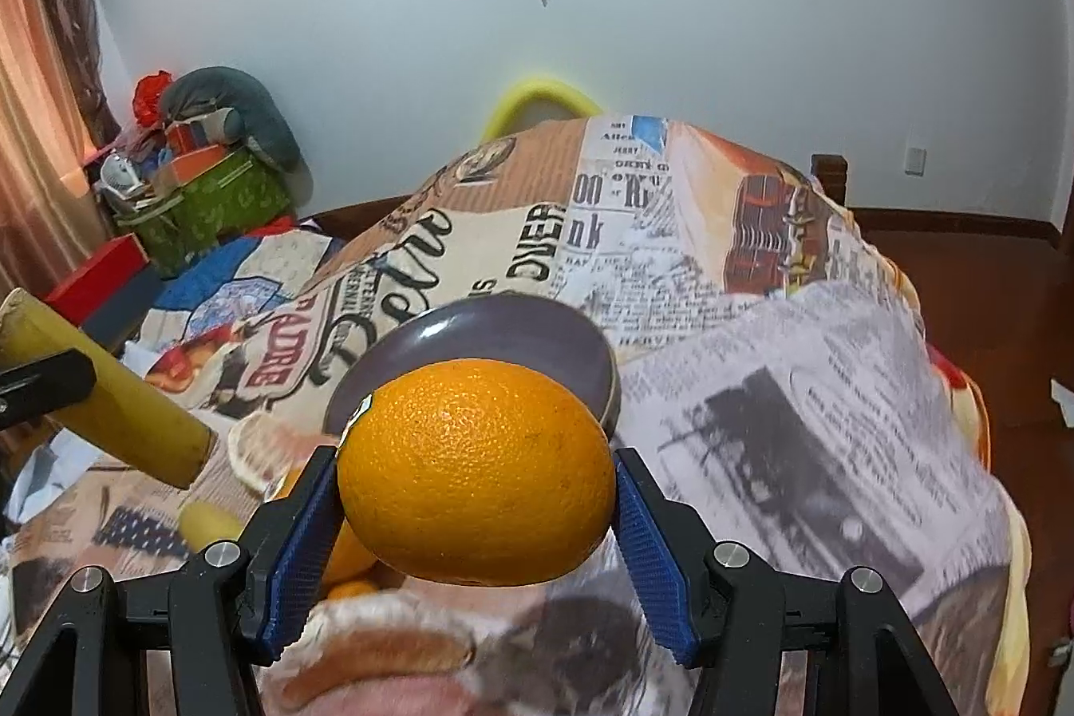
<question>Looking at the orange at (475, 472), how wide is it?
Options: 5.6 cm | 15.6 cm | 3.3 cm | 9.3 cm</question>
<answer>5.6 cm</answer>
<question>Of the plate at (542, 335) and the orange at (475, 472), which is a longer way from the camera?
Options: the plate | the orange</question>
<answer>the plate</answer>
